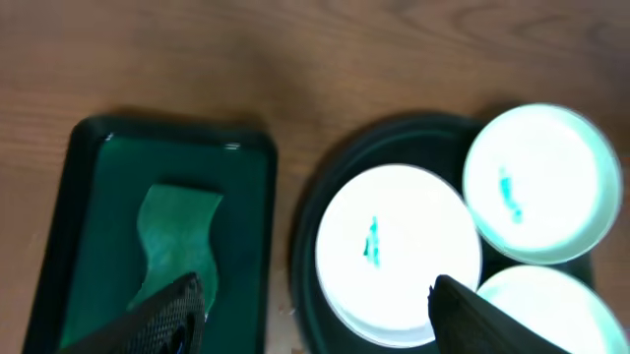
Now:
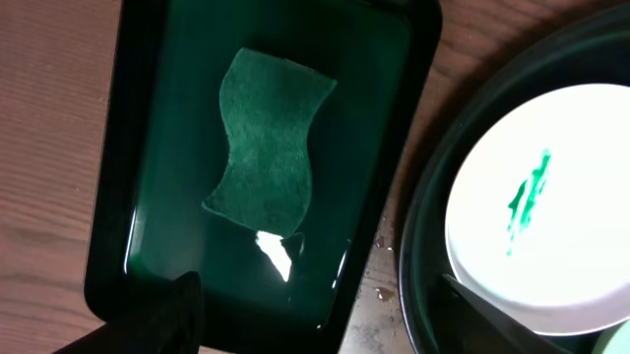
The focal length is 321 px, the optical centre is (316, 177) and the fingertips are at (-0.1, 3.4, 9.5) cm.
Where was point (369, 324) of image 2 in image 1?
out of view
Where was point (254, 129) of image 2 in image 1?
[167, 237]
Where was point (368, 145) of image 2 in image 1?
[254, 234]
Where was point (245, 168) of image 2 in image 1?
[162, 268]
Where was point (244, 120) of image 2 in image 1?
[159, 233]
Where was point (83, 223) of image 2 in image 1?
out of view
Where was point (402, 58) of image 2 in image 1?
[264, 174]
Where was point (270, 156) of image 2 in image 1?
[181, 255]
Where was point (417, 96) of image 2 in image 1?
[273, 196]
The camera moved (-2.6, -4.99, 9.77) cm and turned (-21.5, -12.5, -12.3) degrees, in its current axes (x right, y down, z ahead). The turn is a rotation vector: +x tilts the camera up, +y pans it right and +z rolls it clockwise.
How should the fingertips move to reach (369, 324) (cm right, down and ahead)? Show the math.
Match in image 1: out of view, so can't triangulate
Depth ≈ 26.9 cm
Right of the camera = (x - centre x) × depth / focal length = (369 - 316) × 26.9 / 321 = 4.4 cm
Down from the camera = (y - centre y) × depth / focal length = (324 - 177) × 26.9 / 321 = 12.3 cm
From the fingertips = (right, down, depth) - fingertips = (4.4, 12.3, 26.9) - (-0.1, 3.4, 9.5) = (4.5, 8.9, 17.4) cm
Between the fingers? no
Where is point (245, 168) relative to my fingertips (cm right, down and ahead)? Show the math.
Match in image 1: (162, 268)
Lens distortion: small
With the camera's turn undone = (162, 268) rotated by (21.5, 12.5, 12.3) degrees = (241, 119)
Parallax in y = 119 - 168 = -49 px
Pixels from centre = 119 - 177 = -58 px
Depth = (focal length × move down - pixels from centre × move ahead) / parallax = (321 × (-4.99) - (-58) × 9.77) / (-49) = (-1601.79 - (-566.66)) / (-49) = -1035.13 / (-49) = 21.1 cm
Right of the camera = (x - centre x) × depth / focal length = (245 - 316) × 21.1 / 321 = -4.7 cm
Down from the camera = (y - centre y) × depth / focal length = (168 - 177) × 21.1 / 321 = -0.6 cm
From the fingertips = (right, down, depth) - fingertips = (-4.7, -0.6, 21.1) - (-0.1, 3.4, 9.5) = (-4.6, -4.0, 11.6) cm
Between the fingers? no
